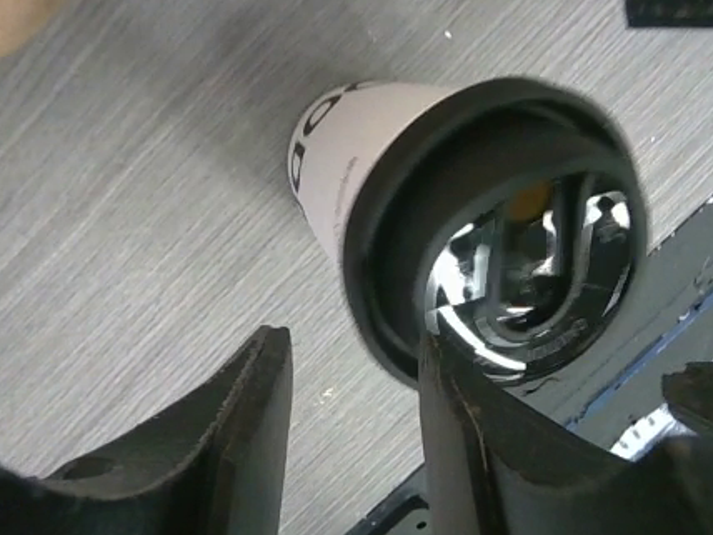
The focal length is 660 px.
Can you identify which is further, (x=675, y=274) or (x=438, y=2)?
(x=675, y=274)

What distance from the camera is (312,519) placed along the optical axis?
359 millimetres

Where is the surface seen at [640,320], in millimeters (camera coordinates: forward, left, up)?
(368, -161, -30)

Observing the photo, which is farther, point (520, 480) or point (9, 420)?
point (9, 420)

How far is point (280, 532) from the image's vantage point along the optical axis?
356 mm

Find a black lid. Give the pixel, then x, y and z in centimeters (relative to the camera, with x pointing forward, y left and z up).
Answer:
(500, 249), at (15.2, -3.4, 0.4)

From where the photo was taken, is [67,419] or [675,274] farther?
[675,274]

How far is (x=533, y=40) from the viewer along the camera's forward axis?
27.0cm

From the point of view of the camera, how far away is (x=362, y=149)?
175 mm

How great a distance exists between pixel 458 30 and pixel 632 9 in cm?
16.1

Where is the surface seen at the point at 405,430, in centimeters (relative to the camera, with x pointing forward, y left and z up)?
(35.0, -2.6, -8.7)

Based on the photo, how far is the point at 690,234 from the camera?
0.350 meters

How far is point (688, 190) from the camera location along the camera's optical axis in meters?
0.336

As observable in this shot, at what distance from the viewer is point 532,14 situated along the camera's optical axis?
0.264 meters

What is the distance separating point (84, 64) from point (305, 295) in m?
0.128

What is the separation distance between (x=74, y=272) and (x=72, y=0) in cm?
10.0

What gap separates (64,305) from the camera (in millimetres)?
259
